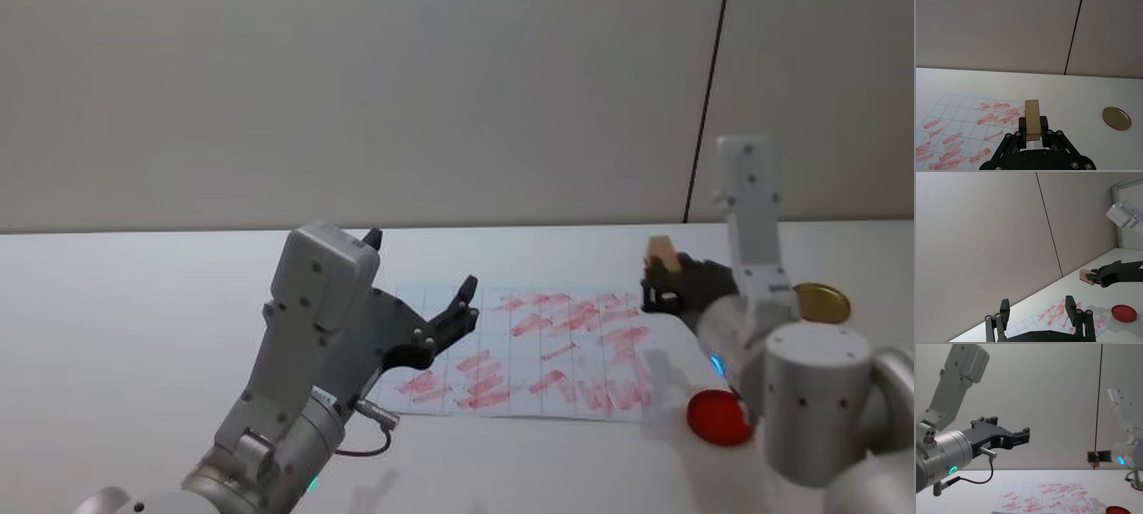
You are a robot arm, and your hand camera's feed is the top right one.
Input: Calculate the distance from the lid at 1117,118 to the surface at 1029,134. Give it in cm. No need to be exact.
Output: 29 cm
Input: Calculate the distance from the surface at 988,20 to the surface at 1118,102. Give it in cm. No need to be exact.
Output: 42 cm
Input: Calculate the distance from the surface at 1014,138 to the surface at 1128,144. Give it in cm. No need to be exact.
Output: 30 cm
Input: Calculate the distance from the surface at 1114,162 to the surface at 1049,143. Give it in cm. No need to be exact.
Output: 22 cm
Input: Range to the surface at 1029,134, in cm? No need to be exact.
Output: 16 cm
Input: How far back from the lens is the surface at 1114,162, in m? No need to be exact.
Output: 0.28 m
